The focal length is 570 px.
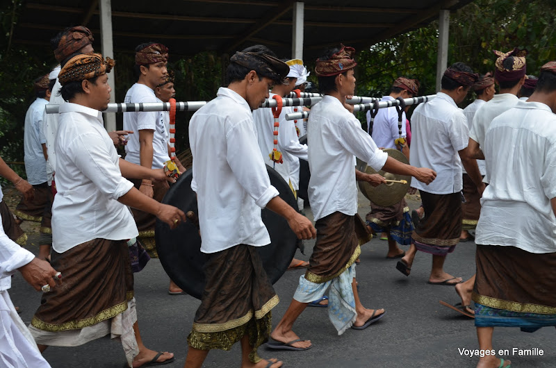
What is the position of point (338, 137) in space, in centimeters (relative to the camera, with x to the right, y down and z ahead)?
(38, -29, 359)

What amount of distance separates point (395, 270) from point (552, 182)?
2549 millimetres

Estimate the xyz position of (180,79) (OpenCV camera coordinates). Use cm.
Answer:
(-178, -191, 1045)

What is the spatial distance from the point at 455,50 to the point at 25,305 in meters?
9.12

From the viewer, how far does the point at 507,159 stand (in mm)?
3145

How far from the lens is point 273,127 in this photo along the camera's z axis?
509 cm

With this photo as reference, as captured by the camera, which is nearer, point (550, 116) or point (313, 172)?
point (550, 116)

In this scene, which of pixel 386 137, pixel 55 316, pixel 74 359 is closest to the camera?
pixel 55 316

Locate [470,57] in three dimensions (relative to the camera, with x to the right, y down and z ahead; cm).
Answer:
(369, -243, 1095)

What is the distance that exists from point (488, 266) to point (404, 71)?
30.3ft

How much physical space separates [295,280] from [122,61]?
252 inches

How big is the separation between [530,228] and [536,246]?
0.11 metres

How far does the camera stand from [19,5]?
7539 millimetres

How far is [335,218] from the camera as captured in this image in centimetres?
366

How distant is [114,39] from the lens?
904cm

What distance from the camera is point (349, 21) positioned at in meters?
9.31

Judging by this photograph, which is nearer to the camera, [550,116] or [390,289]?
[550,116]

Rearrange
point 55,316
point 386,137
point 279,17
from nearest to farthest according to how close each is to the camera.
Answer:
point 55,316 → point 386,137 → point 279,17

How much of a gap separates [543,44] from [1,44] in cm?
820

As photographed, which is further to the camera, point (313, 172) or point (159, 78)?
point (159, 78)

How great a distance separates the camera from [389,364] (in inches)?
133

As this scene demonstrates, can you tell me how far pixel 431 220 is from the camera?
15.6ft

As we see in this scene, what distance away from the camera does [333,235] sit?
364cm
